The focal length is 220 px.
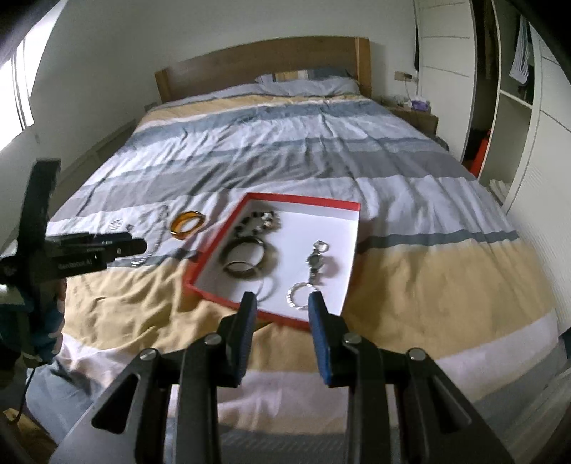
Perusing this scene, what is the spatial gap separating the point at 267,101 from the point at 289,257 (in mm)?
1260

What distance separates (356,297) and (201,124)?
1.142 metres

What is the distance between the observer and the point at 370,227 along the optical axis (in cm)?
33.2

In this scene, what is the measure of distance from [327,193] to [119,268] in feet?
1.441

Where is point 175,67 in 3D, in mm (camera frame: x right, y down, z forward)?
(-936, -1515, 1295)

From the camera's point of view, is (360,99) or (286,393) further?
(360,99)

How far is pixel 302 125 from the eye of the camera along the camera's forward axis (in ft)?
2.460

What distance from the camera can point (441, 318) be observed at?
0.696 ft

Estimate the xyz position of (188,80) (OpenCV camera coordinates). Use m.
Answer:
(-0.811, -1.383, 1.395)

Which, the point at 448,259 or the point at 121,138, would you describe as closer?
the point at 448,259

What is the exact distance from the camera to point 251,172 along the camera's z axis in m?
0.513

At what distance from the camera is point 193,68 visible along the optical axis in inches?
52.02

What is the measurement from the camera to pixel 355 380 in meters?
0.059

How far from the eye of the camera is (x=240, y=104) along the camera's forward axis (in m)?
1.184

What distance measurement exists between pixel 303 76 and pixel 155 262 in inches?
64.74

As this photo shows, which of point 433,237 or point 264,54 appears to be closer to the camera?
point 433,237

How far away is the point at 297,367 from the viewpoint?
20.9 cm

